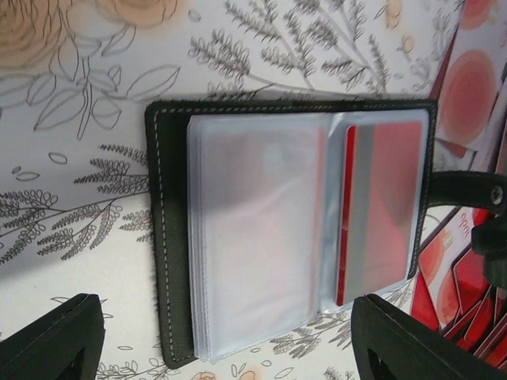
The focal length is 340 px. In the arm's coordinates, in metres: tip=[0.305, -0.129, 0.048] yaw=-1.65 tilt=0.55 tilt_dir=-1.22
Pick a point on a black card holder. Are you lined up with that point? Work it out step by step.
Black card holder: pixel (168, 115)
Going straight down, the gripper lands at: (179, 262)
Gap right in the image ≈ -0.001 m
Gap up in the image ≈ 0.054 m
Image right, in the arm's axes = (cos(yaw), sin(yaw)) = (cos(-1.65), sin(-1.65)) = (-0.079, -0.997)
Image up, in the arm's axes = (-sin(yaw), cos(yaw)) = (0.997, -0.079)
Move = gap right · image right + gap up · image up = -0.001 · (-0.079, -0.997) + 0.054 · (0.997, -0.079) = (0.054, -0.003) m
New position = tip + move = (0.305, -0.129) + (0.054, -0.003) = (0.359, -0.132) m
Distance to move = √(0.054² + (-0.003)²) = 0.054 m
Lined up (within 0.02 m)? 0.054 ≥ 0.02, so no
